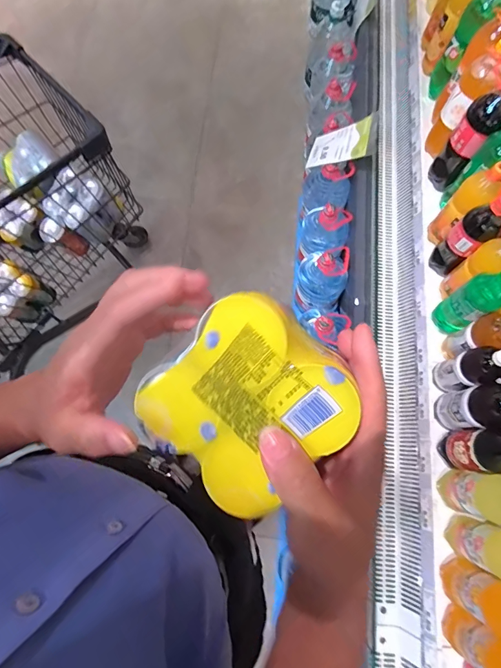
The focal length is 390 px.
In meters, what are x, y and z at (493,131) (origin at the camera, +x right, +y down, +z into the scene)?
(0.561, -0.466, 0.881)

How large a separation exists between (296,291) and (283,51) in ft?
3.804

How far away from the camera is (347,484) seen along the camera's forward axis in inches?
9.28

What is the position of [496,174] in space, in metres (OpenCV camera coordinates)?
(0.524, -0.338, 0.811)

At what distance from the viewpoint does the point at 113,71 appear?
160.9cm

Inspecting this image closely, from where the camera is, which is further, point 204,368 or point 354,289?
point 354,289

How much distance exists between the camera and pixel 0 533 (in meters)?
0.246

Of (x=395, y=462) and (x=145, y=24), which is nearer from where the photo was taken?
(x=395, y=462)

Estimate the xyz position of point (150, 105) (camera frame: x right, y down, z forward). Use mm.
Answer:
(-399, -914, 1590)

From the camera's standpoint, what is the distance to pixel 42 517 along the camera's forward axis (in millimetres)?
274

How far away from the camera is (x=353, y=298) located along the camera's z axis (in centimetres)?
120.5

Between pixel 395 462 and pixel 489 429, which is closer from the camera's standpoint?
pixel 489 429

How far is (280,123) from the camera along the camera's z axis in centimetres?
145.8

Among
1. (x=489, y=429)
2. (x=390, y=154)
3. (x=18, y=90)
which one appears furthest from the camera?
(x=390, y=154)

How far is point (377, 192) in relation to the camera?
115.5cm

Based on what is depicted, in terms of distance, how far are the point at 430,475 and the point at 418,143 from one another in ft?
3.016

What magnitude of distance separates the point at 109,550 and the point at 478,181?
0.987 m

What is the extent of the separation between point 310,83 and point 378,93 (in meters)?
0.357

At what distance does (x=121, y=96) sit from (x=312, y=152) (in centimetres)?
87.5

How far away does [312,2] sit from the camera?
63.60 inches

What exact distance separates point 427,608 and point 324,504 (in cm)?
86.9

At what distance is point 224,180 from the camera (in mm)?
1593

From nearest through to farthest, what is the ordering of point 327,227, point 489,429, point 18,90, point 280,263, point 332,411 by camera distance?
point 332,411 → point 489,429 → point 18,90 → point 327,227 → point 280,263
